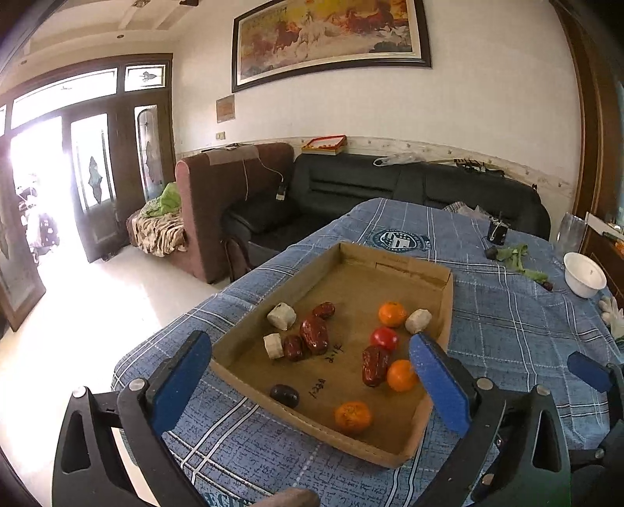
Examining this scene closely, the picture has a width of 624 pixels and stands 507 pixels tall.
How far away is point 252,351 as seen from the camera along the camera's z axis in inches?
9.86

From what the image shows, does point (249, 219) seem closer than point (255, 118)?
Yes

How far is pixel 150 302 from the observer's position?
4.730 feet

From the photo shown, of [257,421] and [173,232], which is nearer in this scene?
[257,421]

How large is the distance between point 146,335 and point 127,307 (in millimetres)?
428

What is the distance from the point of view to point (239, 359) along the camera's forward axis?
239 millimetres

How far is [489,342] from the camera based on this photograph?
241mm

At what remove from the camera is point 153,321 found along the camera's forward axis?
1282mm

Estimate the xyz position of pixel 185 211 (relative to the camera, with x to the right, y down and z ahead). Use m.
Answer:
(-0.805, -0.325, 1.373)

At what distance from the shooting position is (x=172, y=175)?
2796 millimetres

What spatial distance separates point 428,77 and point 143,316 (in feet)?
8.278

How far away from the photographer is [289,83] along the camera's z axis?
1624mm

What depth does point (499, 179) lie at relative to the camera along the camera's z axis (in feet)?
3.468

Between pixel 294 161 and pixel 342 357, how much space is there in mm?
1888

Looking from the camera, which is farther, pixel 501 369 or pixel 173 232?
pixel 173 232

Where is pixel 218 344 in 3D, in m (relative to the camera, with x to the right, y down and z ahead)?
(-0.093, 0.082, 0.219)

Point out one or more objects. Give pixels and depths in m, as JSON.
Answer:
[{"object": "tomato", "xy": [385, 338], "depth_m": 0.236}]

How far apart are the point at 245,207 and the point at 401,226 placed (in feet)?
3.805
